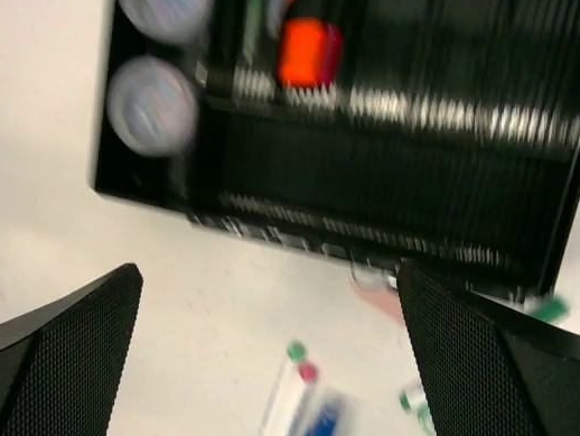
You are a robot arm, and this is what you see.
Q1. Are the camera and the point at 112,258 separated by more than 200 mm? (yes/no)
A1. yes

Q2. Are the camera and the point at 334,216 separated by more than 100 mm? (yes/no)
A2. yes

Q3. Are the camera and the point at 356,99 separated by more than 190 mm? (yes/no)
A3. yes

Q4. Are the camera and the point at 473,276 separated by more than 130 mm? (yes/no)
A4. yes

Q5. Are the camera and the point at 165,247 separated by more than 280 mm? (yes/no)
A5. yes

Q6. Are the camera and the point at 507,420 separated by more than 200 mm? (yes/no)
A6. no

